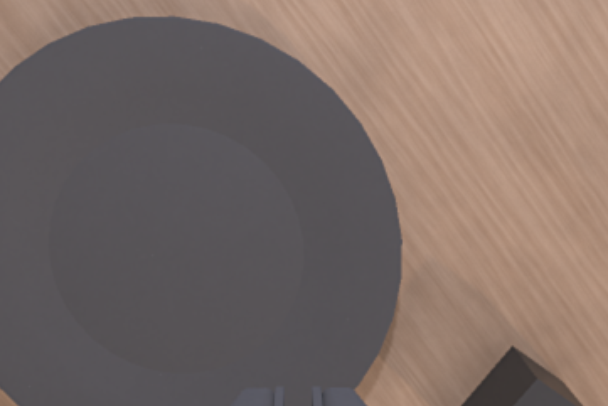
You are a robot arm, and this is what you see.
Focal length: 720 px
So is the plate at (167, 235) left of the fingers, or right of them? left
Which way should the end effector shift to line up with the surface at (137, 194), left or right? left
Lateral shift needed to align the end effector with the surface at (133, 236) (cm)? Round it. 10 left
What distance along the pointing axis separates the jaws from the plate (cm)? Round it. 29
